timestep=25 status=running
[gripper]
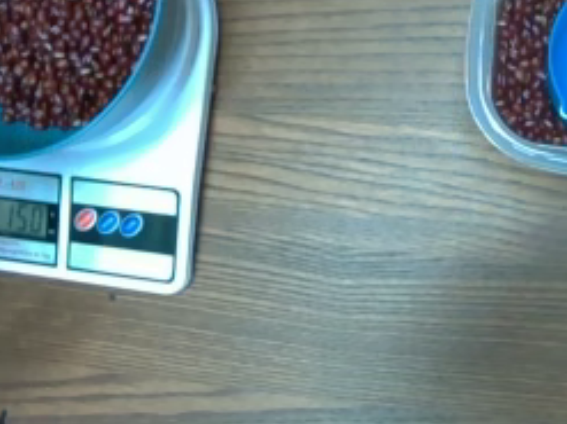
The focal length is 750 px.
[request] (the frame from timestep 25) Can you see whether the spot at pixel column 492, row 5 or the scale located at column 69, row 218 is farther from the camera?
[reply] The scale located at column 69, row 218
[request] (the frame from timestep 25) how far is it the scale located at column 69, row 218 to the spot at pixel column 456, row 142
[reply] Around 23.0 cm
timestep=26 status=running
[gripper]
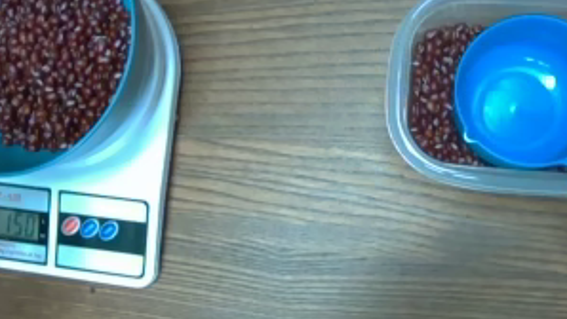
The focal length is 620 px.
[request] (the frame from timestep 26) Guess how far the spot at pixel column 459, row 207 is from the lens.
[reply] Around 41.5 cm
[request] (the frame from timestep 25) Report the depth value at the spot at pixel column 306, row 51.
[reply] Around 44.0 cm
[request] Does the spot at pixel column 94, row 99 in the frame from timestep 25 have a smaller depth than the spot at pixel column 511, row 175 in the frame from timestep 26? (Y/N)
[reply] N
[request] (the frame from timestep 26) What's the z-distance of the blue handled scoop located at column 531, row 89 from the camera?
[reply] Around 38.8 cm
